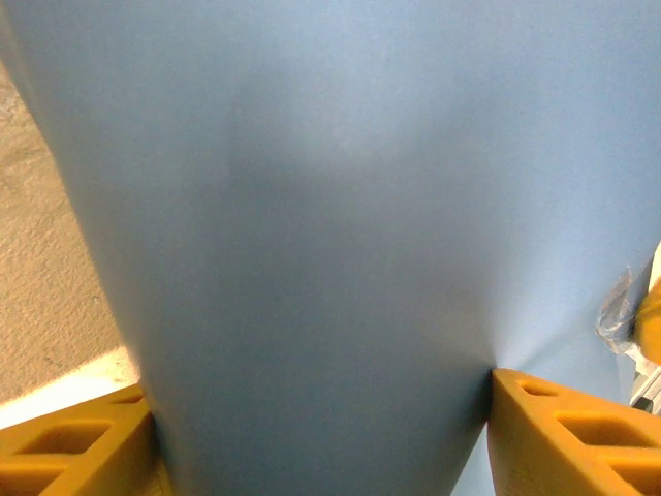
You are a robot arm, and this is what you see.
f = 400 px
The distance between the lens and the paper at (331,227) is 63 millimeters.
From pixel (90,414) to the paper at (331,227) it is 57 millimeters.
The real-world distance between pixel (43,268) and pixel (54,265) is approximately 2 millimeters.
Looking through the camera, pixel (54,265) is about 94 millimeters away.
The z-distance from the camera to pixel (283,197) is 60 millimeters.
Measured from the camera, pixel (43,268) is 93 millimeters away.
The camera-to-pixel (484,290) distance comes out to 78 millimeters.
